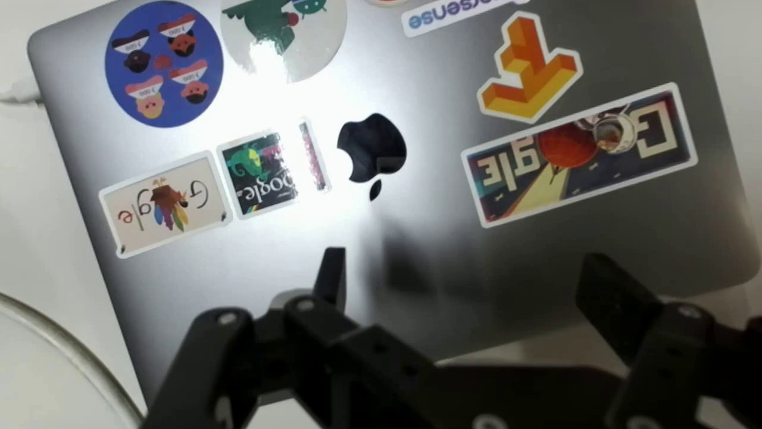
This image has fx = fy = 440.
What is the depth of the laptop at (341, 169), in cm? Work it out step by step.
Physical span ~ 34.0 cm
Opposite edges: (82, 210), (722, 110)
Span in the image = sqrt((722 - 82)**2 + (210 - 110)**2) = 648 px
Depth = focal length * physical span / span in the image = 440 * 34.0 / 648 = 23.1 cm
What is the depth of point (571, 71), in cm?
21.4
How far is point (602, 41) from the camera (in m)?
0.21
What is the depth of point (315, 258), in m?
0.24
